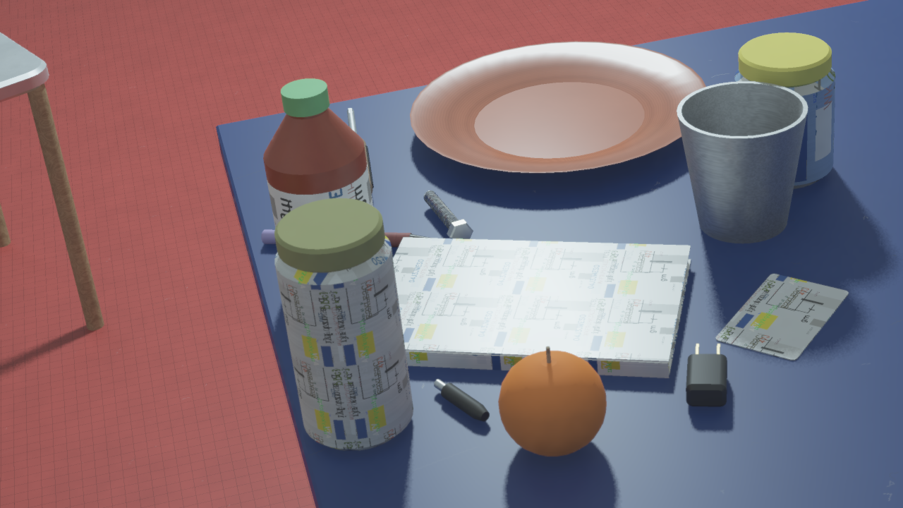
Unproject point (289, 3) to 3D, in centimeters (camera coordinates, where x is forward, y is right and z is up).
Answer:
(379.2, -37.8, 58.6)

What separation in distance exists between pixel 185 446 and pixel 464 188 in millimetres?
1234

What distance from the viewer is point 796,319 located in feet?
3.349

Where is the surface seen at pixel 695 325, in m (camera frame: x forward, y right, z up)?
(1.028, 0.155, -0.045)

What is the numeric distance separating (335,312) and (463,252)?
0.231 m

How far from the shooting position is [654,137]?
1227mm

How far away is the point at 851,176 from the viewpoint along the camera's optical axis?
1.173 m

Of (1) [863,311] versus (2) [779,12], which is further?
(2) [779,12]

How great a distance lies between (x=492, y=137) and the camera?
50.15 inches

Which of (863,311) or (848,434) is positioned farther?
(863,311)

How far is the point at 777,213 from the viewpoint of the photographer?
3.605 feet

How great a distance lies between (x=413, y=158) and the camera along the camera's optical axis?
126.6 centimetres

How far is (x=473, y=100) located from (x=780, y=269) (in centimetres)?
34.9

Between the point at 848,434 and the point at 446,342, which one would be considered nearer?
the point at 848,434

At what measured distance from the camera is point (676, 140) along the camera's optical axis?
1.249 metres

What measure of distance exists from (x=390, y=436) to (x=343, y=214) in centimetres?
13.6

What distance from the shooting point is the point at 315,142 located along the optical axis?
1038 mm
